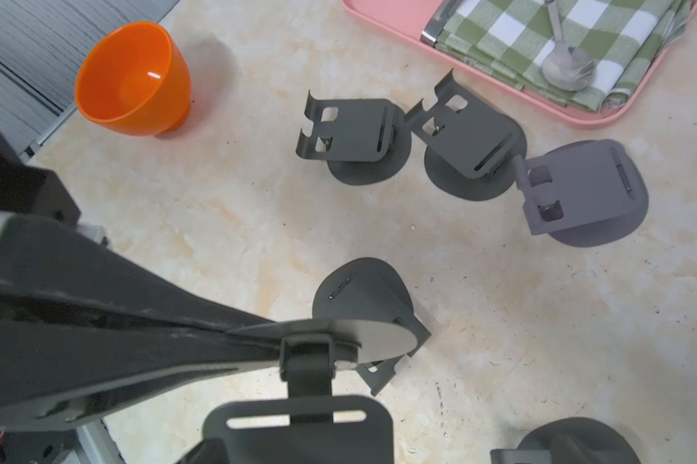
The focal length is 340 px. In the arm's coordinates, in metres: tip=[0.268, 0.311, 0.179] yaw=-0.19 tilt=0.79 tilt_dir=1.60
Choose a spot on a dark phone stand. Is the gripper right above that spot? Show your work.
Dark phone stand: pixel (300, 454)
Spot straight below the gripper: (397, 441)
Offset right in the image ≈ -0.029 m
Offset up in the image ≈ -0.004 m
Image right, in the arm's axes = (cos(yaw), sin(yaw)) = (cos(-0.19), sin(-0.19)) = (0.982, -0.189)
Image up, in the arm's axes = (-sin(yaw), cos(yaw)) = (0.189, 0.982)
Move = offset right × image right + offset up × image up = -0.029 × (0.982, -0.189) + (-0.004) × (0.189, 0.982) = (-0.029, 0.002) m
New position = tip + move = (0.268, 0.311) + (-0.029, 0.002) = (0.239, 0.313) m
Length of the move = √((-0.029)² + 0.002²) = 0.029 m
Lined up (within 0.02 m)? 0.029 ≥ 0.02, so no
